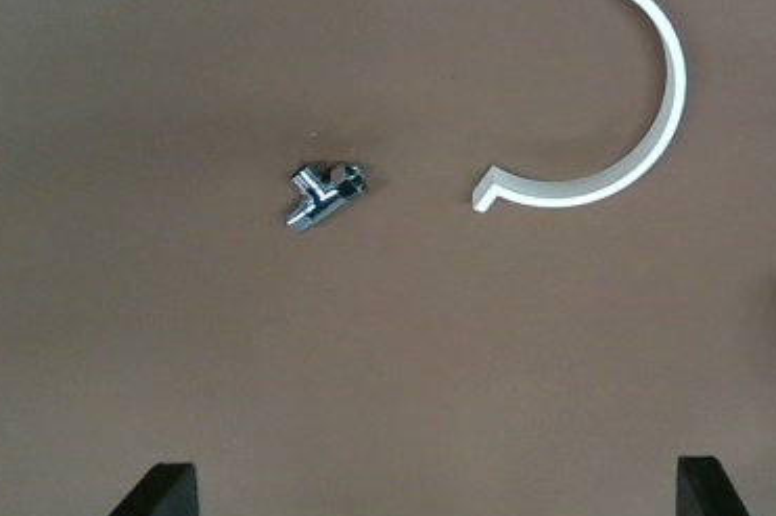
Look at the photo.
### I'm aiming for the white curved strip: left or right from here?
right

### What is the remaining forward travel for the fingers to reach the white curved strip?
approx. 377 millimetres

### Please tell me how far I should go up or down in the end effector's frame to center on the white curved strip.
up by 22 millimetres

